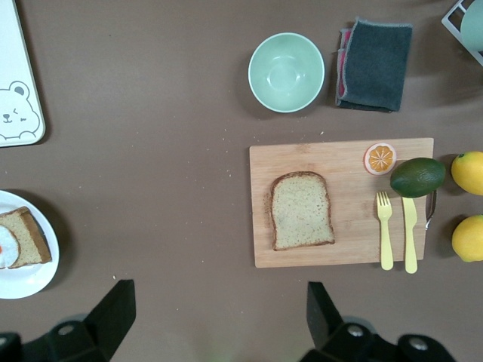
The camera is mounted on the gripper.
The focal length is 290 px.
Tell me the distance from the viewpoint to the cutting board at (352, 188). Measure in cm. ~53.8 centimeters.
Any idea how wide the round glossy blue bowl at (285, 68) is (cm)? ~11.9 centimeters.
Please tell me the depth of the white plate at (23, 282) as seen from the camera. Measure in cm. ~58.8 centimeters.
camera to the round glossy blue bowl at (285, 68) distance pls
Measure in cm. ~49.3 centimeters.
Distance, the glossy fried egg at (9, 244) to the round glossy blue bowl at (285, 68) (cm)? ~60.2 centimeters.
